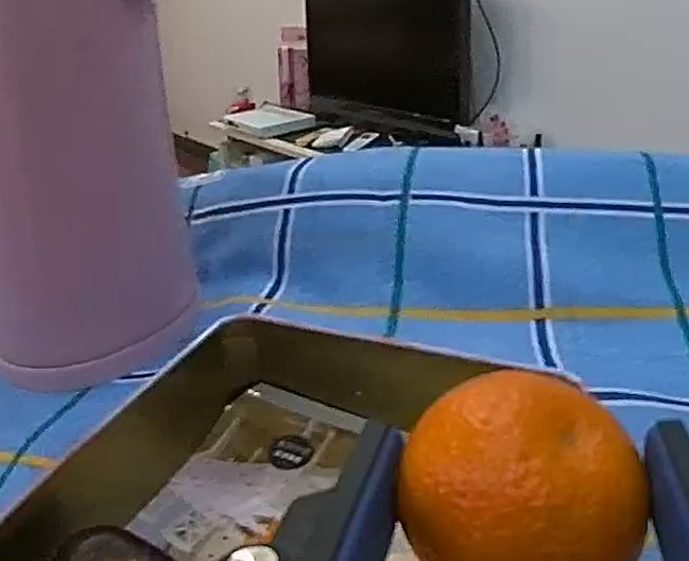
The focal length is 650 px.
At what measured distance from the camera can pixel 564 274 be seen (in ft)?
1.126

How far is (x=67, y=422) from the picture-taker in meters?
0.287

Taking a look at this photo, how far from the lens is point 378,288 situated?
0.369 meters

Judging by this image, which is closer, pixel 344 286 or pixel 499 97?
pixel 344 286

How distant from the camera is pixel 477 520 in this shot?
0.309ft

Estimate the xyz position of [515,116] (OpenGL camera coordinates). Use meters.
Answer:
(0.474, 0.470, -1.760)

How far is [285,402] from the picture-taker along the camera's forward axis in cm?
27.4

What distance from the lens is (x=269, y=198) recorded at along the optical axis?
1.391 feet

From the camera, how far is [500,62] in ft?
5.737

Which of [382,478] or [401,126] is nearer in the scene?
[382,478]

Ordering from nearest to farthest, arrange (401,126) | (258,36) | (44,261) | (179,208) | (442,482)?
(442,482)
(44,261)
(179,208)
(401,126)
(258,36)

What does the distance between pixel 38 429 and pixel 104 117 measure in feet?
0.480

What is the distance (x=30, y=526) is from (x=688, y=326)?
12.26 inches

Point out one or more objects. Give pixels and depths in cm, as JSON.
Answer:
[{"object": "open metal tin", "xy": [139, 430], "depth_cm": 22.5}, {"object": "blue checked tablecloth", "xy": [543, 271], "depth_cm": 34.7}, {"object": "pink kettle", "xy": [49, 165], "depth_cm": 28.1}]

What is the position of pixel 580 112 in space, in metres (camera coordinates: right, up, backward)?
(0.604, 0.447, -1.580)

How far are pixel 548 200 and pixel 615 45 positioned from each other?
1.304 metres

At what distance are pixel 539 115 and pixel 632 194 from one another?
1.429m

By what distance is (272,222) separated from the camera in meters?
0.414
